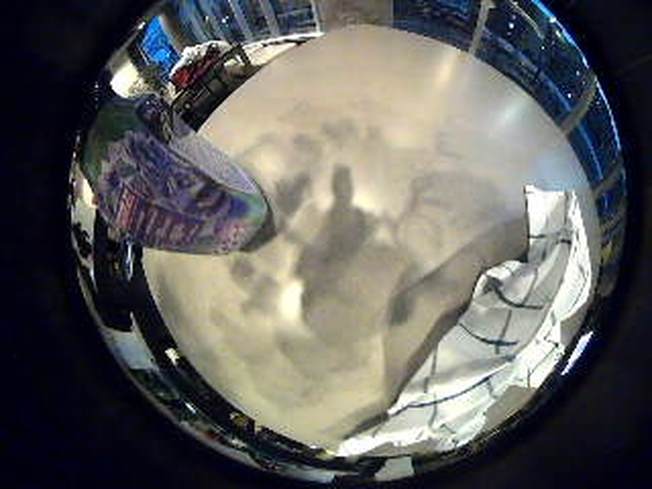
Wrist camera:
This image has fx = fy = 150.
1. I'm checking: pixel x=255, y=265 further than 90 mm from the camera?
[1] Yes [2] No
[1] Yes
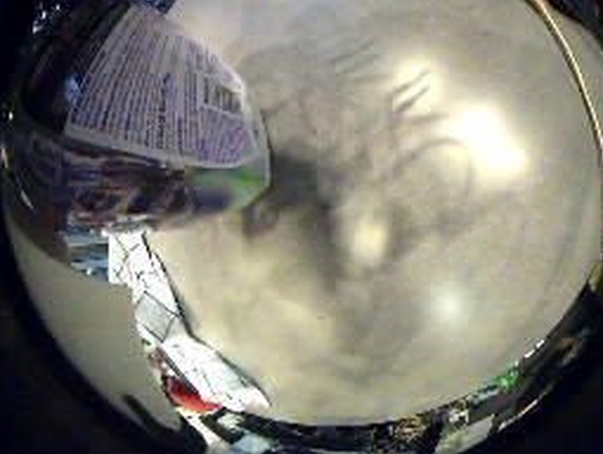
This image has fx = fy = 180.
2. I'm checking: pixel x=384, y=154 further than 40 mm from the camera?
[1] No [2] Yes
[2] Yes
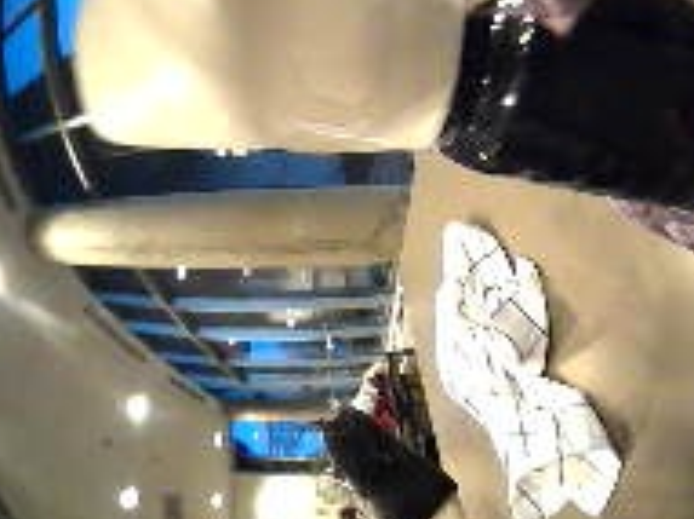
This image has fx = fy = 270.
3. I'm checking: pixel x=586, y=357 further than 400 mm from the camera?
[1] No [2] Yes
[1] No
